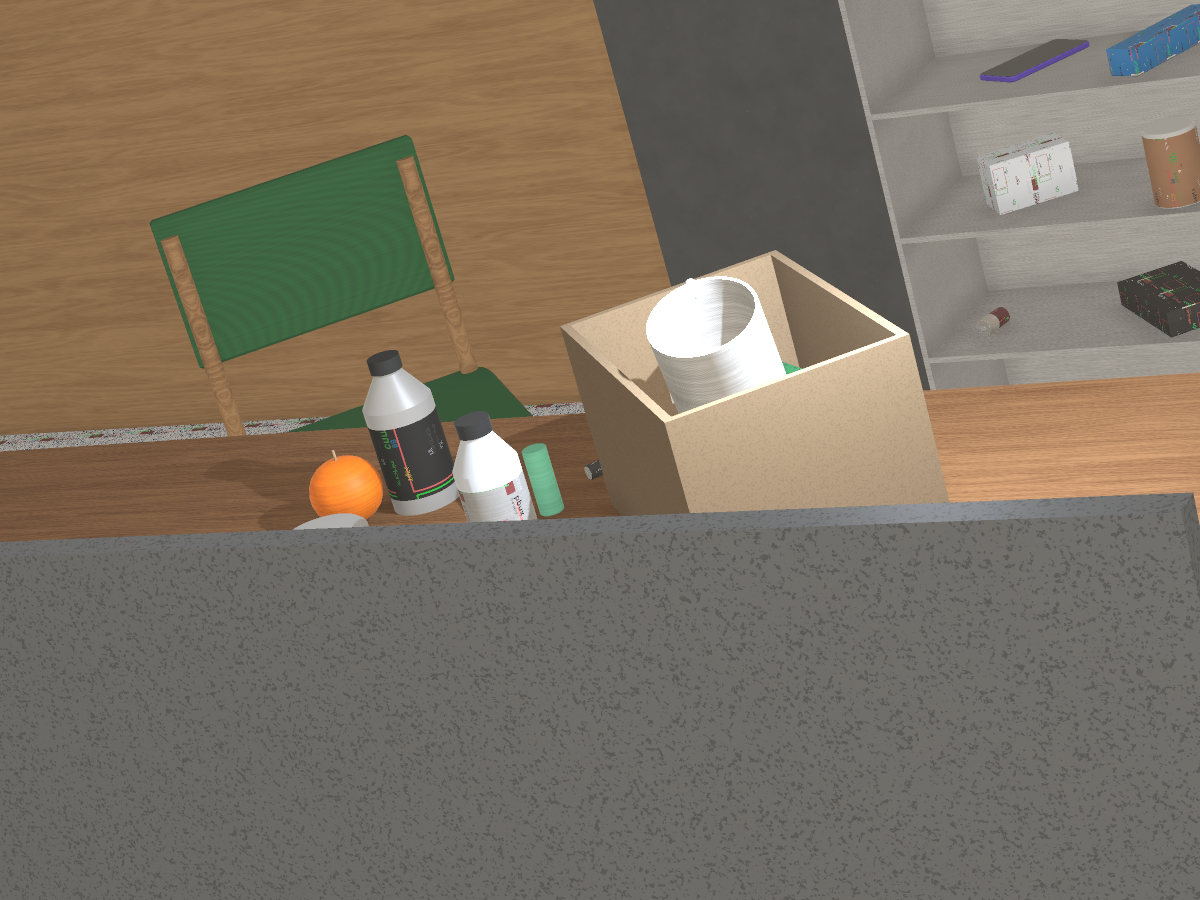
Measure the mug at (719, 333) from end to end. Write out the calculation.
Physical size ≈ 8.9 cm
Edge pixels: (655, 357), (764, 317)
Size in the image = √((764 − 655)² + (357 − 317)²) = 116 px
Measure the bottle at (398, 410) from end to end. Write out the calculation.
Physical size ≈ 15.3 cm
Edge pixels: (380, 352), (431, 511)
Size in the image = √((431 − 380)² + (511 − 352)²) = 167 px
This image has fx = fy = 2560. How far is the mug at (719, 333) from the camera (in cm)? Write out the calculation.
Depth = focal length × physical size / size in the image = 2560 × 8.9 / 116 = 196.4 cm
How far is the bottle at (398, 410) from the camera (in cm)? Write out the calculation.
Depth = focal length × physical size / size in the image = 2560 × 15.3 / 167 = 234.5 cm
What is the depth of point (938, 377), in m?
3.81
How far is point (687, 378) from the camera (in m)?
1.96
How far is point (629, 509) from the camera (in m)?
2.15
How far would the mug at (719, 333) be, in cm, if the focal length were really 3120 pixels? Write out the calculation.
Depth = focal length × physical size / size in the image = 3120 × 8.9 / 116 = 239.4 cm
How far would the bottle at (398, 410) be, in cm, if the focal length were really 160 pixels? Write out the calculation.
Depth = focal length × physical size / size in the image = 160 × 15.3 / 167 = 14.7 cm
